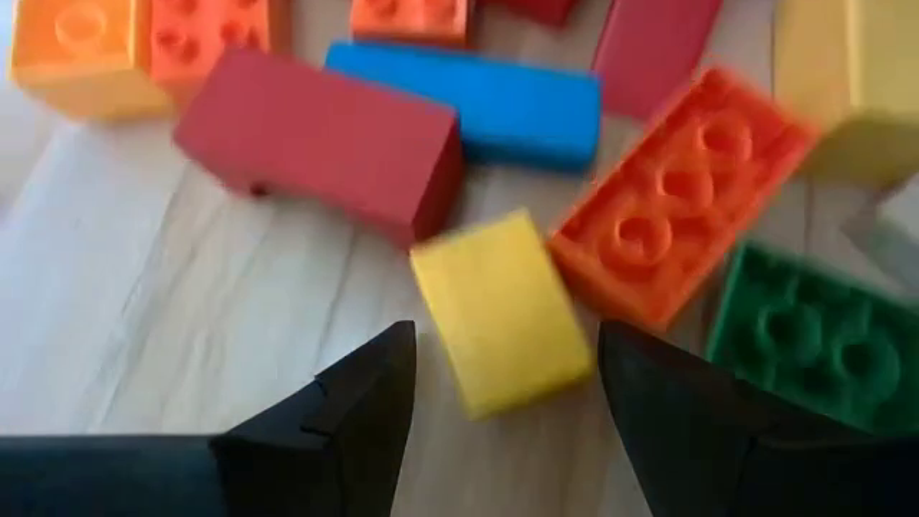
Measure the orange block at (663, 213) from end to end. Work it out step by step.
Actual size ≈ 6.7 cm
Edges: (591, 303), (760, 95)
Apparent size = √((760 − 591)² + (303 − 95)²) = 268 px
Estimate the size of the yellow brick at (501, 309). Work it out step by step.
Actual size ≈ 3.9 cm
Edges: (471, 229), (534, 396)
Apparent size = √((534 − 471)² + (396 − 229)²) = 178 px
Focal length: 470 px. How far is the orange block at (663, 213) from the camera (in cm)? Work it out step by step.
Distance from the camera = focal length × actual size / apparent size = 470 × 6.7 / 268 = 11.8 cm
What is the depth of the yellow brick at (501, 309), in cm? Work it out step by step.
Distance from the camera = focal length × actual size / apparent size = 470 × 3.9 / 178 = 10.3 cm
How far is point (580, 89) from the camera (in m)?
0.123
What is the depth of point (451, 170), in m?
0.116
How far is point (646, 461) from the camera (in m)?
0.084
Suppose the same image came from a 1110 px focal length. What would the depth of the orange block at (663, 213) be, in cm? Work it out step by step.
Distance from the camera = focal length × actual size / apparent size = 1110 × 6.7 / 268 = 27.8 cm
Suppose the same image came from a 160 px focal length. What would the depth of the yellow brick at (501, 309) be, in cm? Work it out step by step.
Distance from the camera = focal length × actual size / apparent size = 160 × 3.9 / 178 = 3.5 cm
